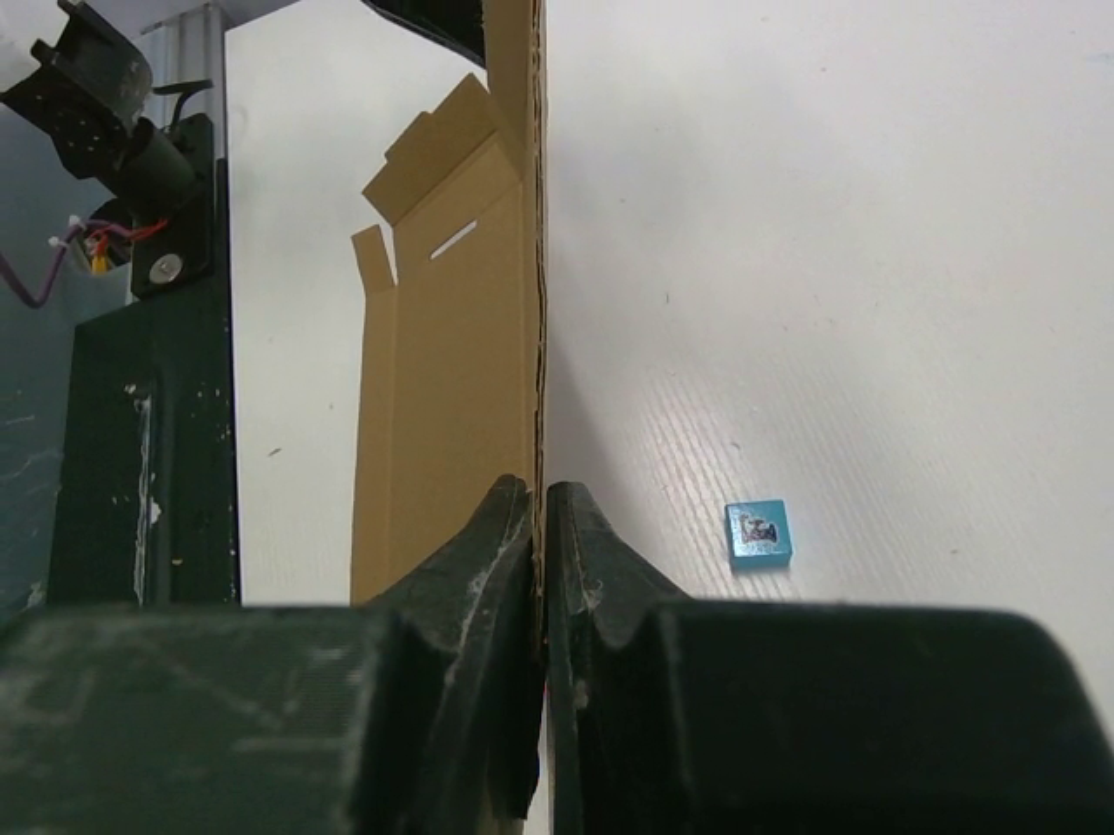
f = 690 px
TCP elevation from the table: 22 centimetres.
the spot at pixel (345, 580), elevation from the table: 0 centimetres.
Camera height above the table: 36 centimetres.
